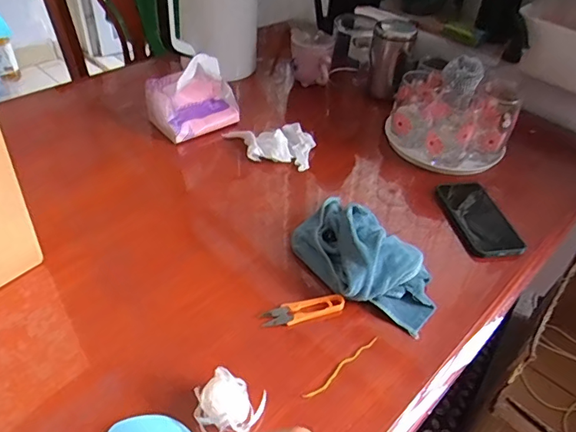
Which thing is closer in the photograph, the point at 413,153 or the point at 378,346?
the point at 378,346

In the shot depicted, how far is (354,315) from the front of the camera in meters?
0.51

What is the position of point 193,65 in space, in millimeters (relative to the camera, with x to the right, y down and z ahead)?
(-139, -223, 696)

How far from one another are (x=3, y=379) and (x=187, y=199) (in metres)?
0.31

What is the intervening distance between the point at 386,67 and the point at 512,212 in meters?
0.40

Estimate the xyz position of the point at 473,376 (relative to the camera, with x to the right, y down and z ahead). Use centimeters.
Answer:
(30.1, 26.0, 76.6)

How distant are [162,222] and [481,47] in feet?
2.26

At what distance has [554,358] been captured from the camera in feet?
2.56

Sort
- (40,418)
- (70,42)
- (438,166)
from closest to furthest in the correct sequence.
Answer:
(40,418) < (438,166) < (70,42)

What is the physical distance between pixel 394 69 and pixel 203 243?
0.49m

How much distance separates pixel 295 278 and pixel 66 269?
257mm

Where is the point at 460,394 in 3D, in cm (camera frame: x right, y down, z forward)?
(26.3, 27.3, 72.1)

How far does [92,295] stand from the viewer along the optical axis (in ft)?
1.65

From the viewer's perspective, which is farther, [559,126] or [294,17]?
[294,17]

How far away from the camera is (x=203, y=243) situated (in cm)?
58.5

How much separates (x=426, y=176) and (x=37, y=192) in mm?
559

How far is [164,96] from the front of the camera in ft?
2.29

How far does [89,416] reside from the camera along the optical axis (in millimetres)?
406

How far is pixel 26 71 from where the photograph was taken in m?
2.13

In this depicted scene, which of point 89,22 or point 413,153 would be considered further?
point 89,22

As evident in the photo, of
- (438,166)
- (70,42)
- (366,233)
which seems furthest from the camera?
(70,42)

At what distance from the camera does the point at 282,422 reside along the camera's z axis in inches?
16.28

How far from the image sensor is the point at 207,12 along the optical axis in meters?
0.81
